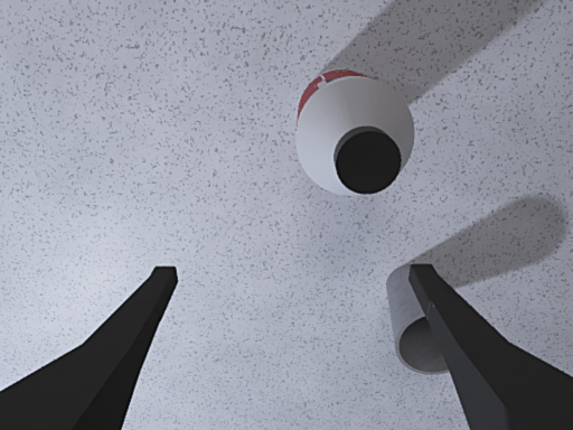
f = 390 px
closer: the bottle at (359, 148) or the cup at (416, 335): The bottle.
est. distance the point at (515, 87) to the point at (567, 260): 7.2 in.
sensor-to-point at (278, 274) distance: 15.7 in.
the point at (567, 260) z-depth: 14.9 in.
